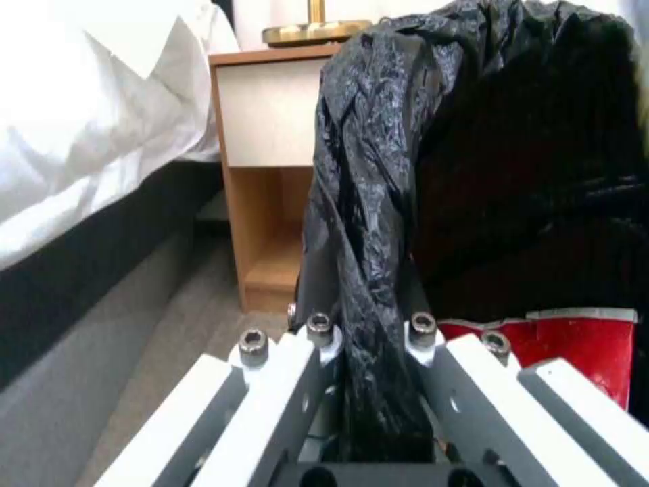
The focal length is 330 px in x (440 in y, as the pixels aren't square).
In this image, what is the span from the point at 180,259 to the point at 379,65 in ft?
2.917

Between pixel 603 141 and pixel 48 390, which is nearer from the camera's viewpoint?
pixel 603 141

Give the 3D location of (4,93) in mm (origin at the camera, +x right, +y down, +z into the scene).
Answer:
(-301, -106, 306)

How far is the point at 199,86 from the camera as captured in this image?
1.689 feet

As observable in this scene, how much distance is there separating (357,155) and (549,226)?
153mm

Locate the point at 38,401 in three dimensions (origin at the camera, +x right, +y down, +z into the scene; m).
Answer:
(-0.360, 0.146, 0.408)

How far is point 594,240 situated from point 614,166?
1.44 inches

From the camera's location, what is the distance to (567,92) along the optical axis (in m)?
0.158

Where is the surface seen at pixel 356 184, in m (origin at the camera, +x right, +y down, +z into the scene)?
(0.010, -0.015, 0.108)

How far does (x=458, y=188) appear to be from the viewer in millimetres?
186

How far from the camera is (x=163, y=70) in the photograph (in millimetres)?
456

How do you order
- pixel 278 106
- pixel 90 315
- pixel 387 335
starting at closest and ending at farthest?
pixel 387 335 < pixel 90 315 < pixel 278 106

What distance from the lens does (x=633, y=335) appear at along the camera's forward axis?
19.5 centimetres

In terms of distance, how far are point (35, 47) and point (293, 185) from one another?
61.8cm

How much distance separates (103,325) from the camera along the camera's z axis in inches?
21.11

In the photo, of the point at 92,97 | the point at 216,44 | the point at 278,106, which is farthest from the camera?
the point at 216,44

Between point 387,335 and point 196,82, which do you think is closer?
point 387,335

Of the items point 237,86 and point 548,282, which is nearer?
point 548,282

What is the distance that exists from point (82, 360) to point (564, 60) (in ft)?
1.998

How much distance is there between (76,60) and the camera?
36.8 centimetres

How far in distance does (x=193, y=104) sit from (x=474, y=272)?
1.566 ft

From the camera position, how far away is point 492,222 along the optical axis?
20.1 cm

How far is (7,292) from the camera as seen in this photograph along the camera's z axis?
35.4cm
